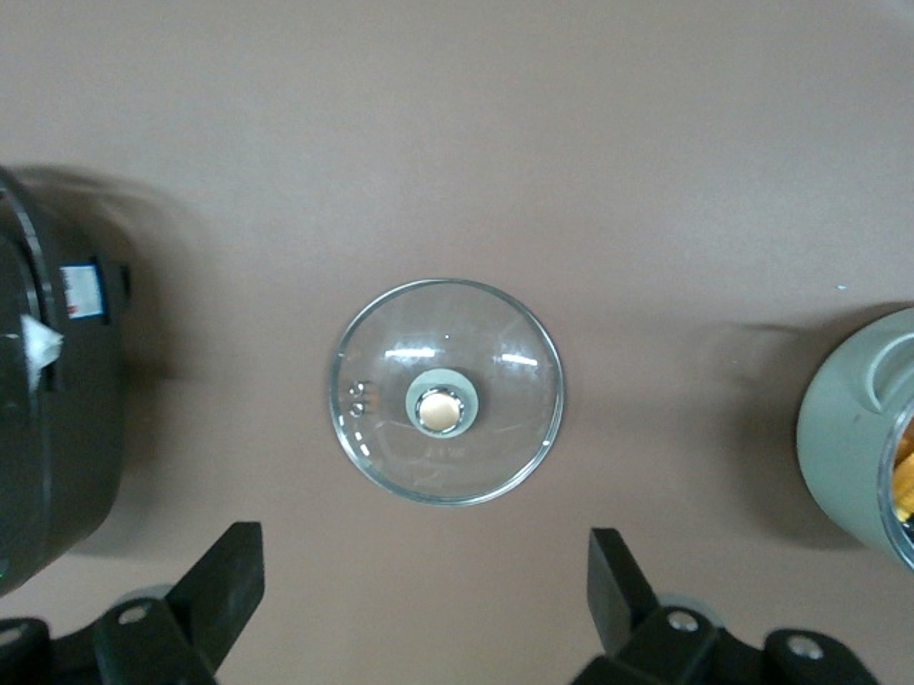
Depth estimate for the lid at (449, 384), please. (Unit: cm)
Around 53.1 centimeters.
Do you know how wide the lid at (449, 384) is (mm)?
Approximately 242 millimeters.
